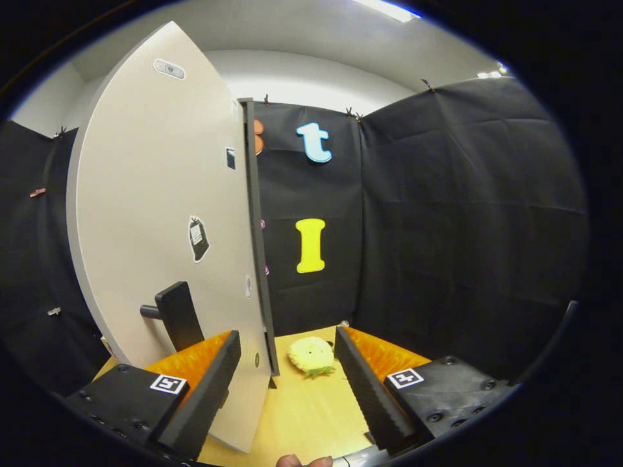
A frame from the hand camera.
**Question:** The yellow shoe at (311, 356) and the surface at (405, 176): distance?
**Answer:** 964 millimeters

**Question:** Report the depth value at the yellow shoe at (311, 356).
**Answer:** 617 millimeters

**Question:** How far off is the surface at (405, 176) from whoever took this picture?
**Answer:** 929 millimeters

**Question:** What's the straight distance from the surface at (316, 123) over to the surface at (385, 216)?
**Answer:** 703 millimeters

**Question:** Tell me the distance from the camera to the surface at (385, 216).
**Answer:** 1066 millimeters

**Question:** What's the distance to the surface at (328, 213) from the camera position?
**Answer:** 1107 millimeters

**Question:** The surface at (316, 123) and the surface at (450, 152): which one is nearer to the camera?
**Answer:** the surface at (450, 152)

